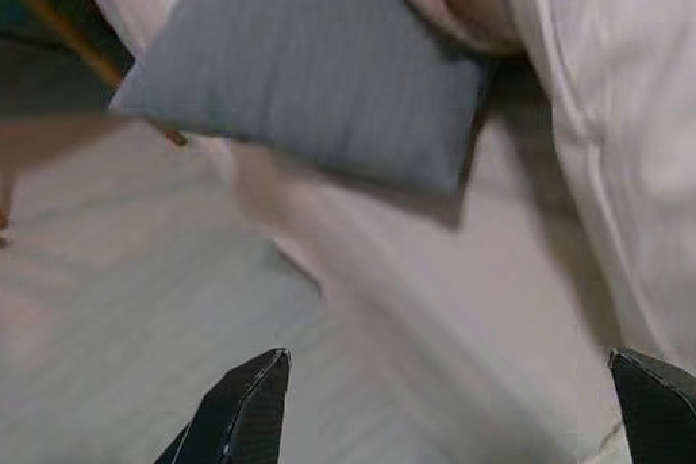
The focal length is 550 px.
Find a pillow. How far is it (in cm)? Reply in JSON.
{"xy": [320, 69], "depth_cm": 34.6}
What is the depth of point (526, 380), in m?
0.311
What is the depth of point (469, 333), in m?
0.329
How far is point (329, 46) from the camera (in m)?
0.352
